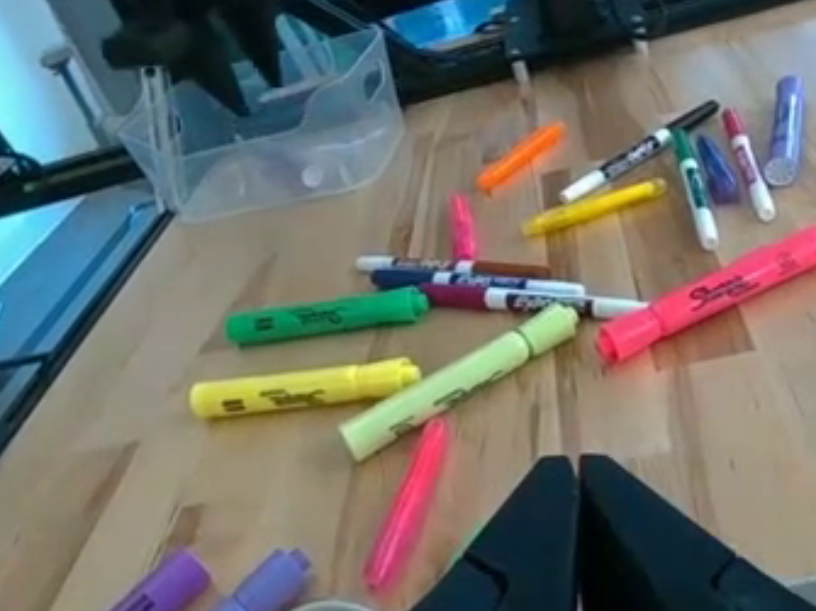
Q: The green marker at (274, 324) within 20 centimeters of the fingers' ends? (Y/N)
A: N
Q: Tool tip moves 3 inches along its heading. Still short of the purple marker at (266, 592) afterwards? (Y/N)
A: Y
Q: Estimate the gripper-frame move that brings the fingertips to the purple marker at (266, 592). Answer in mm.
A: Left by 99 millimeters, down by 126 millimeters, forward by 141 millimeters
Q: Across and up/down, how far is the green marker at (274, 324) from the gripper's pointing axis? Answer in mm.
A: Left by 143 millimeters, down by 86 millimeters
